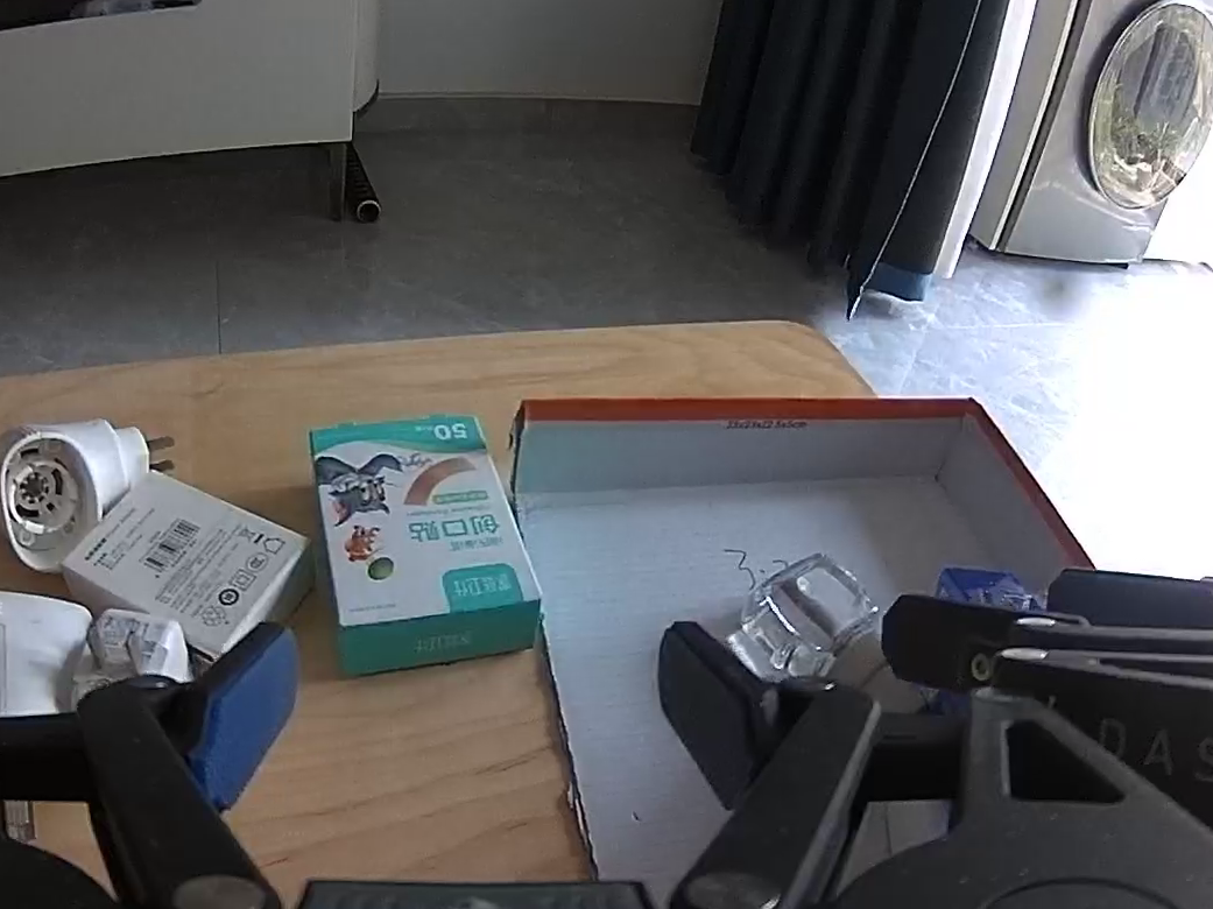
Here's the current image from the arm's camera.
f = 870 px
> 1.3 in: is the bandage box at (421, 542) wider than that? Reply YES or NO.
YES
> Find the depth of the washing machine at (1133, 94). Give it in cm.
134.6
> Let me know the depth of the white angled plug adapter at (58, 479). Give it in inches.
12.1
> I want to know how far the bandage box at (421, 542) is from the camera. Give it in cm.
30.9
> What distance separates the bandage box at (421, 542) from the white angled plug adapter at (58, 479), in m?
0.143
